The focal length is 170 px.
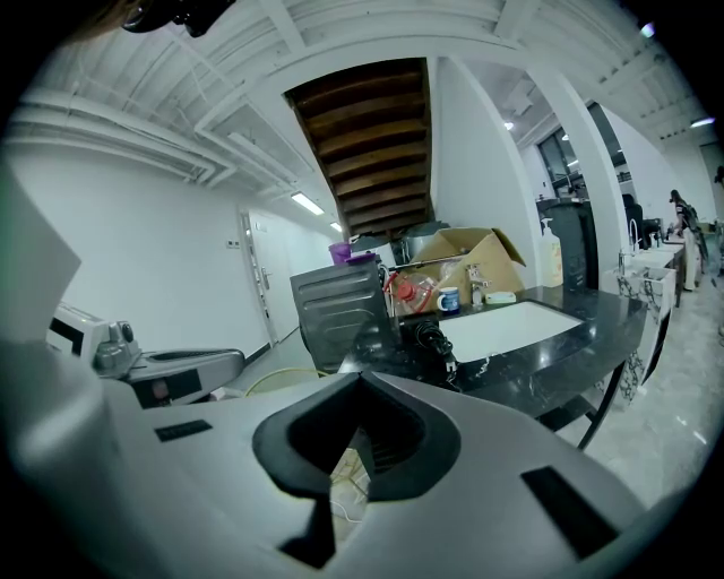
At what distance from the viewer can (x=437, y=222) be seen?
164.2 cm

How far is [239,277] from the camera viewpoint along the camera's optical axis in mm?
1939

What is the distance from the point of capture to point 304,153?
176.3 centimetres

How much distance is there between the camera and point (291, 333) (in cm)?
273.7

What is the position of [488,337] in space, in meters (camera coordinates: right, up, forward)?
(0.353, -0.140, 0.397)

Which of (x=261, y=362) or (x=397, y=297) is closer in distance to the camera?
(x=397, y=297)

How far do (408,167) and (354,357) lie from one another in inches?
87.45

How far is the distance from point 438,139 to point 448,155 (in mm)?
262

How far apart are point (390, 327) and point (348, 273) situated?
375 millimetres

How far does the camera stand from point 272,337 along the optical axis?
2.290 meters

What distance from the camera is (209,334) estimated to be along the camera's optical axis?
137.2 centimetres

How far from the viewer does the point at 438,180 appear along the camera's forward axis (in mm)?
1848

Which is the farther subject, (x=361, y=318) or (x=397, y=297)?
(x=361, y=318)

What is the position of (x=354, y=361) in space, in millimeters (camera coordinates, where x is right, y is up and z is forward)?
(-16, -201, 440)

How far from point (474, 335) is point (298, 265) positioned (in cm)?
345.9

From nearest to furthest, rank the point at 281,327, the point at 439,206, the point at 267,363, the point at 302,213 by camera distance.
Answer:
the point at 267,363 < the point at 439,206 < the point at 281,327 < the point at 302,213

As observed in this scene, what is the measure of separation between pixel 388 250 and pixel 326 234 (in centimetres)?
363.0

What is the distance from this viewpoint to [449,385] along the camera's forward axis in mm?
272

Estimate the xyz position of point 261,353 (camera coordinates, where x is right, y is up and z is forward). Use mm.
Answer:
(-1319, -887, 2011)

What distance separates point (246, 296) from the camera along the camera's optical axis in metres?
1.997

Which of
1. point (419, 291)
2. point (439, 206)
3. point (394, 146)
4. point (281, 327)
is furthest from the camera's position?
point (281, 327)

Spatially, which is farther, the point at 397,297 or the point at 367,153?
the point at 367,153

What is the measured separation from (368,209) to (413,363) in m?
2.435
